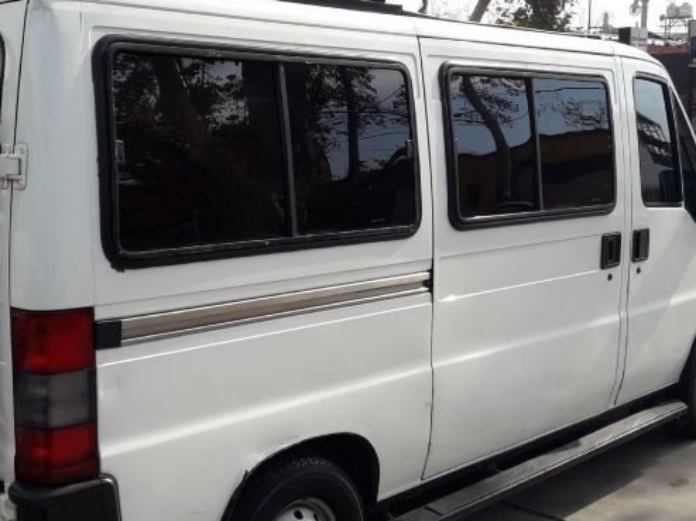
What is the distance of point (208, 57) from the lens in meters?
2.94

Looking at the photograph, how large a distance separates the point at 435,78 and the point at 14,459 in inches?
85.5

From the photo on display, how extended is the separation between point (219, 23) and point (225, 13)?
5 centimetres

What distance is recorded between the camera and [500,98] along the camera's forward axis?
411 cm

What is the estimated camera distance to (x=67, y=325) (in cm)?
258

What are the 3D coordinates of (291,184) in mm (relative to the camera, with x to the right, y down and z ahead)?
(-196, -264, 3221)

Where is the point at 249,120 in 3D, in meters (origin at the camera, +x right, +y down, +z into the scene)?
(-0.33, -0.47, 3.09)

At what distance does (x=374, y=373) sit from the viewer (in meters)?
3.50

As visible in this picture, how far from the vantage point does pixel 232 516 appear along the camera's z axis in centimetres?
308

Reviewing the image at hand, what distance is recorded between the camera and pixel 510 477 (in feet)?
13.9

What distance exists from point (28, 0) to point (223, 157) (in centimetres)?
75

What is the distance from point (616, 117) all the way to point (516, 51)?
0.92m

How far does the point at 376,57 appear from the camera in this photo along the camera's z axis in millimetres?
3511

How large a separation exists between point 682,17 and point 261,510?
5054 centimetres

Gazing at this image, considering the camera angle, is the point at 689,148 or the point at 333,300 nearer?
the point at 333,300

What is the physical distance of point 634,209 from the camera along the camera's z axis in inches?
194

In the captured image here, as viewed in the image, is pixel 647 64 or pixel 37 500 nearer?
pixel 37 500

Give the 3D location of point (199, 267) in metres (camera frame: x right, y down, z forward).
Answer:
(-0.47, 0.02, 2.90)

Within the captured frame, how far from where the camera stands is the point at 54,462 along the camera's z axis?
2.59 meters

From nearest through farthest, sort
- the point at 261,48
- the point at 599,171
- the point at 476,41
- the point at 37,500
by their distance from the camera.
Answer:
the point at 37,500
the point at 261,48
the point at 476,41
the point at 599,171

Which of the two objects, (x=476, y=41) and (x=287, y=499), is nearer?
(x=287, y=499)

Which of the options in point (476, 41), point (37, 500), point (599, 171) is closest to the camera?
point (37, 500)

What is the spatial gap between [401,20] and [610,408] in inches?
98.3
